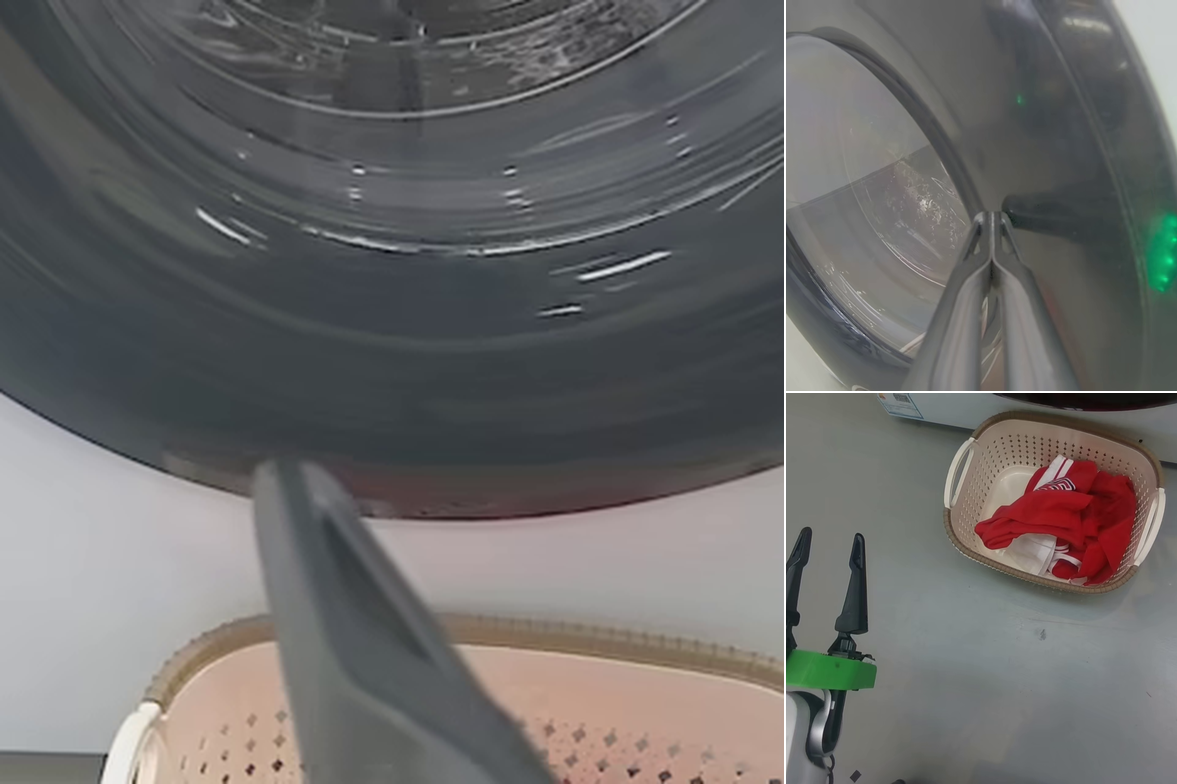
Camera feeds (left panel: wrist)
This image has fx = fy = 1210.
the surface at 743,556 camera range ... 51.0 cm
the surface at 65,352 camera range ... 37.4 cm
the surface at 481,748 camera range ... 7.8 cm
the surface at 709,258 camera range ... 39.7 cm
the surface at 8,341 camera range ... 36.8 cm
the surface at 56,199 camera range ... 35.4 cm
